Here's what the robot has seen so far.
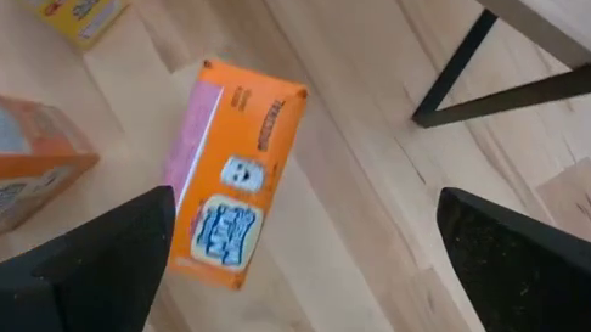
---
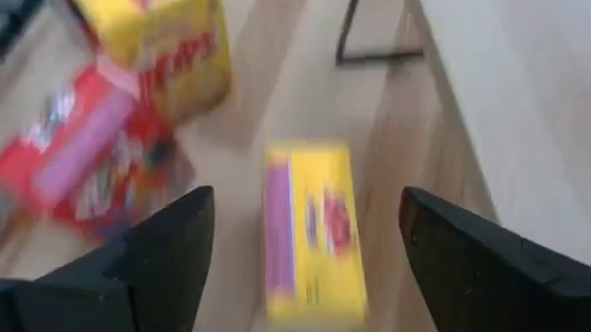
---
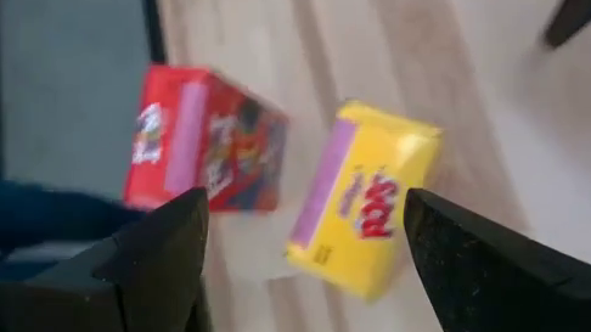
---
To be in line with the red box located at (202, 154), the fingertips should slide 0.046 m left.
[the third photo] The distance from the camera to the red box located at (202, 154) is 0.200 m.
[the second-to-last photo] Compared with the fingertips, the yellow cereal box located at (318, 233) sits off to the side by 0.009 m right.
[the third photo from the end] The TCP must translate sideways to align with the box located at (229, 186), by 0.026 m left.
